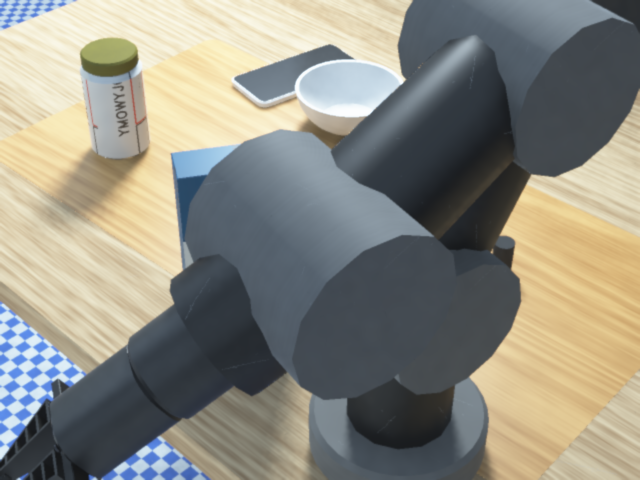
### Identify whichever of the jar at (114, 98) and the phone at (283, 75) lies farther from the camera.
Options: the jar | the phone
the phone

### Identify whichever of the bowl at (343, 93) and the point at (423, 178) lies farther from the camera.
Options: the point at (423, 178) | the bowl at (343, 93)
the bowl at (343, 93)

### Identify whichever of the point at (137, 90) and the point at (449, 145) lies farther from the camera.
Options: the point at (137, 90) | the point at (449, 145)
the point at (137, 90)

